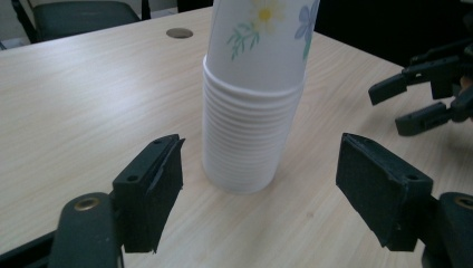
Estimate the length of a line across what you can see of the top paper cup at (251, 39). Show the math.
Physical span ≈ 5.9 cm
Edges: (210, 34), (309, 48)
Span in the image = √((309 − 210)² + (48 − 34)²) = 100 px
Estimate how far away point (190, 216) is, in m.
0.199
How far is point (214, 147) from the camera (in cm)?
19.1
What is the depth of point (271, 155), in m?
0.194
